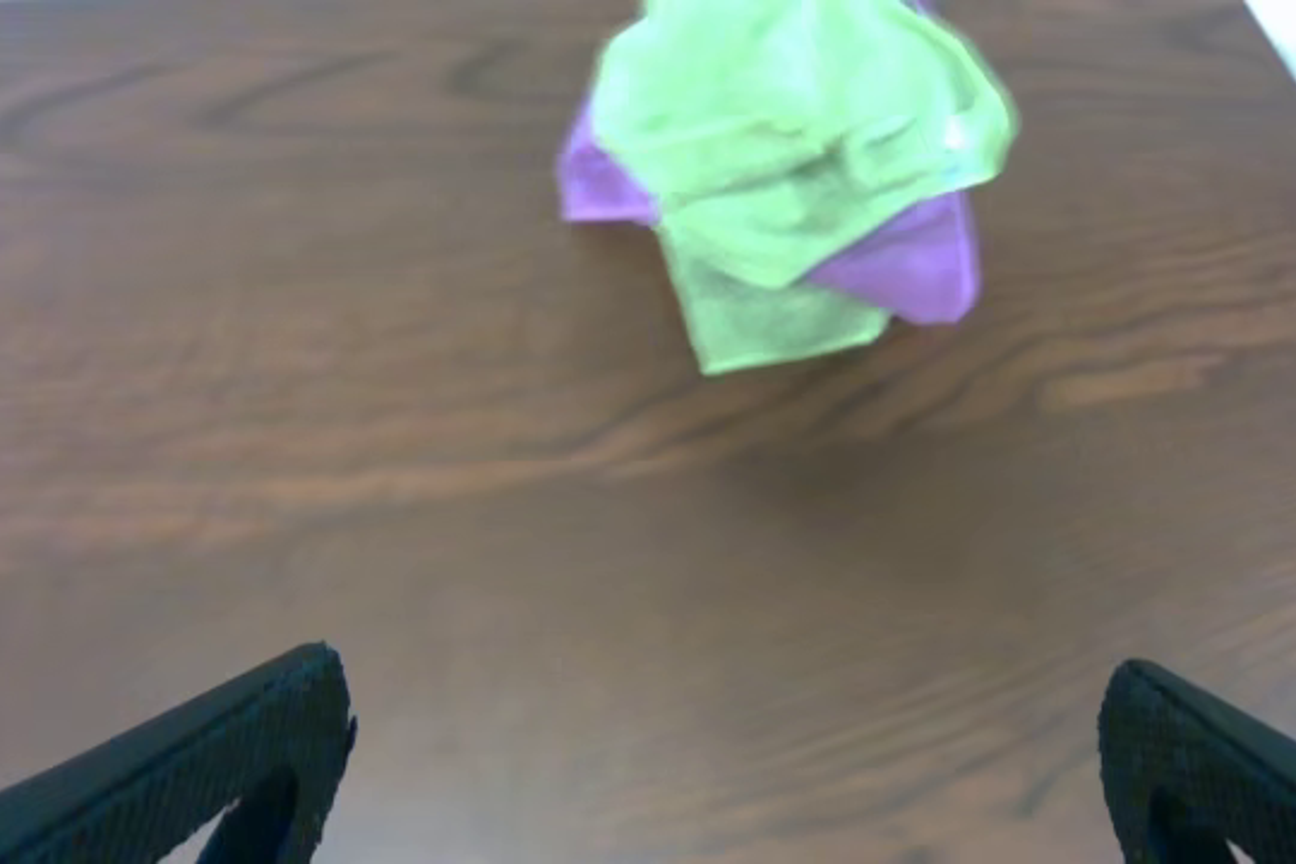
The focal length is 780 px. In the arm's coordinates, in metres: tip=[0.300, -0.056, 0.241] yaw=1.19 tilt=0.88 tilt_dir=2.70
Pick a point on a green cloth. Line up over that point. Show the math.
Green cloth: at (798, 116)
Going straight down, the gripper lands at: (672, 774)
Offset right in the picture ≈ 0.045 m
Offset up in the picture ≈ 0.274 m
Picture right, in the arm's axes = (cos(yaw), sin(yaw)) = (cos(1.19), sin(1.19)) = (0.372, 0.928)
Picture up, in the arm's axes = (-sin(yaw), cos(yaw)) = (-0.928, 0.372)
Move = offset right · picture right + offset up · picture up = 0.045 · (0.372, 0.928) + 0.274 · (-0.928, 0.372) = (-0.238, 0.144) m
New position = tip + move = (0.300, -0.056) + (-0.238, 0.144) = (0.062, 0.088) m
Length of the move = √((-0.238)² + 0.144²) = 0.278 m
Lined up already (within 0.02 m)? 0.278 ≥ 0.02, so no
